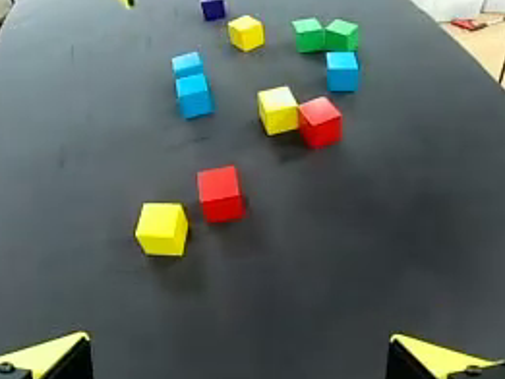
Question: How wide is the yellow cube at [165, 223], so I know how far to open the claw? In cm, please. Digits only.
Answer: 3.8

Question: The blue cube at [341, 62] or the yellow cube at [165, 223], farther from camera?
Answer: blue cube

